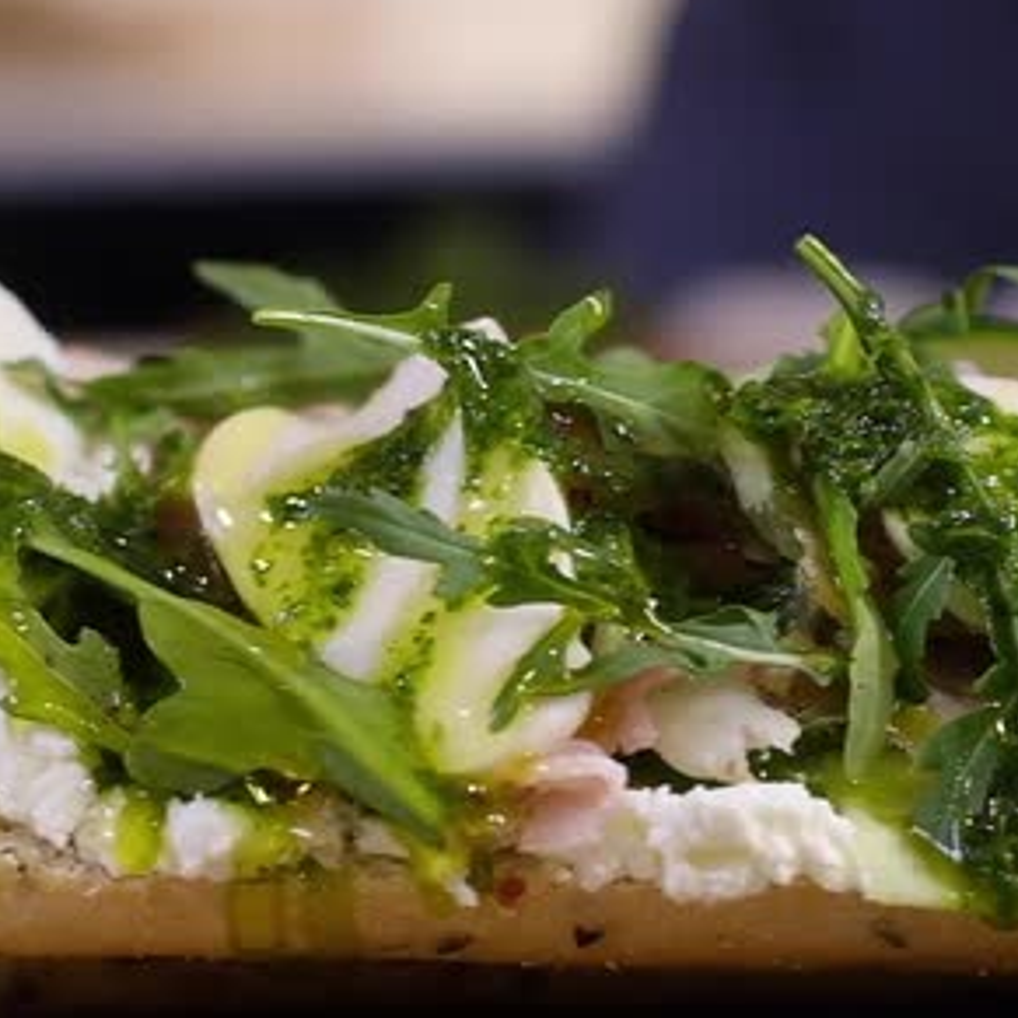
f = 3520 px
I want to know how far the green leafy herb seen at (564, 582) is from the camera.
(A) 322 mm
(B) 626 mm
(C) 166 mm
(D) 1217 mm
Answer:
(A) 322 mm
